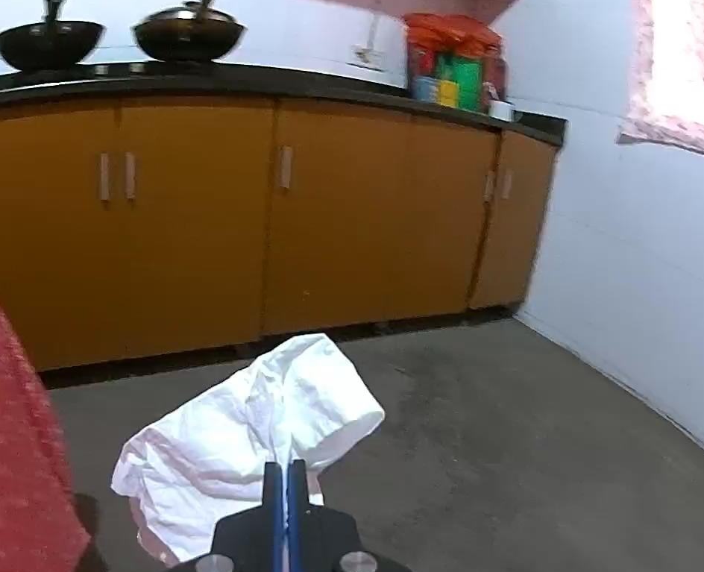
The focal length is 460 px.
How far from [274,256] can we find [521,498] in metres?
0.851

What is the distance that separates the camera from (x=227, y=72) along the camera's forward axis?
4.754ft

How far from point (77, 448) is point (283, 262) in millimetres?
698

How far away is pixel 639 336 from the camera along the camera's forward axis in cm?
140.6

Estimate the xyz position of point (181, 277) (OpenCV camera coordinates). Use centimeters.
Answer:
(-41.5, -3.0, 107.3)

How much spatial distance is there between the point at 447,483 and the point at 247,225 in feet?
2.533

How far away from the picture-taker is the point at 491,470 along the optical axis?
0.970 m

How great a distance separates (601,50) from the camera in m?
1.401

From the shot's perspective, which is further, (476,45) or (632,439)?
(476,45)

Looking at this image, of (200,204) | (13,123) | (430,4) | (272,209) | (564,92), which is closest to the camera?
(13,123)

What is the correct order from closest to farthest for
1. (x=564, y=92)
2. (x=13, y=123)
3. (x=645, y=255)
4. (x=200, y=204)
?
(x=13, y=123), (x=200, y=204), (x=645, y=255), (x=564, y=92)

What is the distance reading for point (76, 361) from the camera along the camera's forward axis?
3.231 ft

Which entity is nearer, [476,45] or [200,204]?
[200,204]

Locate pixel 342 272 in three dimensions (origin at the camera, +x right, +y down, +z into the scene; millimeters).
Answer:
(-26, -39, 1327)

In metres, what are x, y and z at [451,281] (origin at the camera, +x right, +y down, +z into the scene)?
(0.345, -0.022, 1.569)

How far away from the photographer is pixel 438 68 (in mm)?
1736

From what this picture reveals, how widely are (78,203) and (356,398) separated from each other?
992 millimetres

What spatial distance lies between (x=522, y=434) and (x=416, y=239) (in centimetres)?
65.8

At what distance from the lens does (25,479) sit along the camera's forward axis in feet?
1.037

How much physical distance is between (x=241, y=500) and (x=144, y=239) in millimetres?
995

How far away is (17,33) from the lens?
779 millimetres

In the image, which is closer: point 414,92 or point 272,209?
point 272,209

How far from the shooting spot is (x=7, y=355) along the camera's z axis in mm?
389
